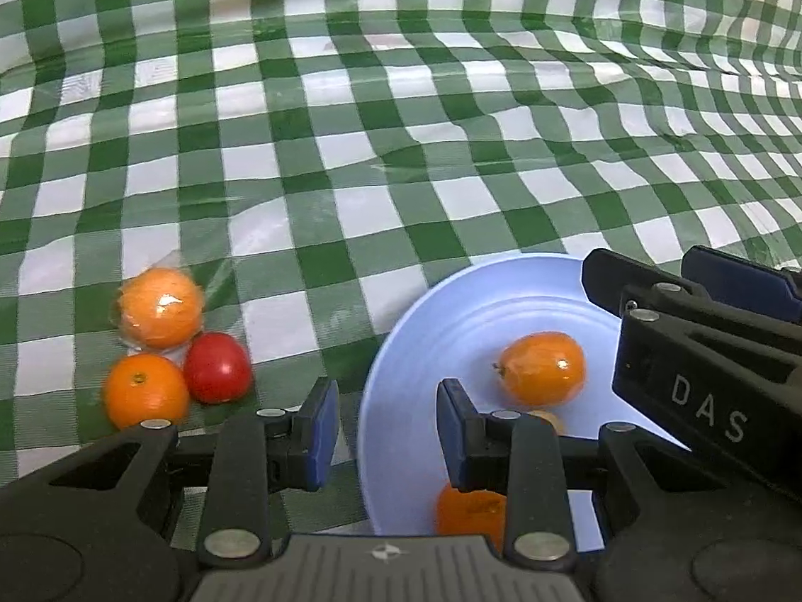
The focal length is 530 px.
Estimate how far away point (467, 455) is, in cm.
9.6
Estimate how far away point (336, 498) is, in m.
0.20
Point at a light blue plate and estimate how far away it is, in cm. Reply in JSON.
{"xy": [481, 309], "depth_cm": 25.4}
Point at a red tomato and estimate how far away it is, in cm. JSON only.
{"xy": [217, 366], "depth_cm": 21.4}
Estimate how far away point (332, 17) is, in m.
0.40
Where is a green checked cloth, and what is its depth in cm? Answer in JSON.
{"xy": [335, 47], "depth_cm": 38.5}
